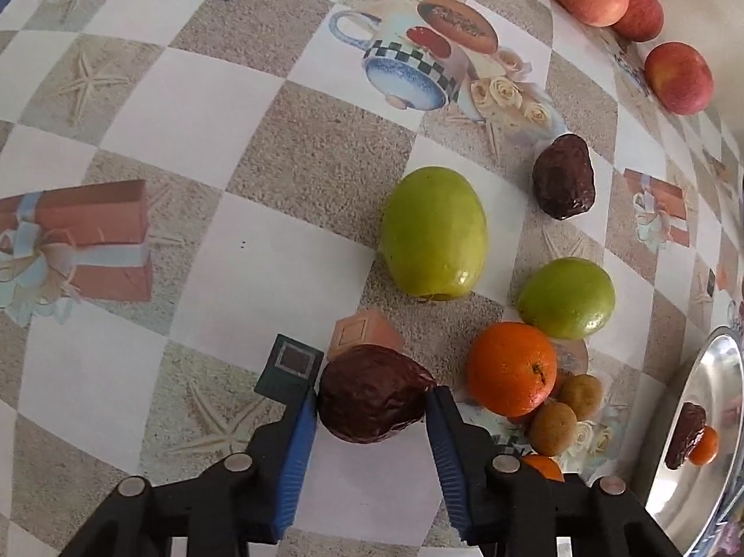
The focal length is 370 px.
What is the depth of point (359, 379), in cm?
11.5
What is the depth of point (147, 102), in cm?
12.0
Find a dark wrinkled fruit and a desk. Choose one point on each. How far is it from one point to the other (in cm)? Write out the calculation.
Dark wrinkled fruit: pixel (370, 401), depth ≈ 11.3 cm
Desk: pixel (219, 261), depth ≈ 12.7 cm
Offset in the image plane ≈ 7.3 cm
Depth offset = 12.7 - 11.3 = 1.4 cm
Distance = √(offset in the image plane² + depth offset²) = √(7.3² + 1.4²) = 7.4 cm
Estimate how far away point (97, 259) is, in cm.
11.3
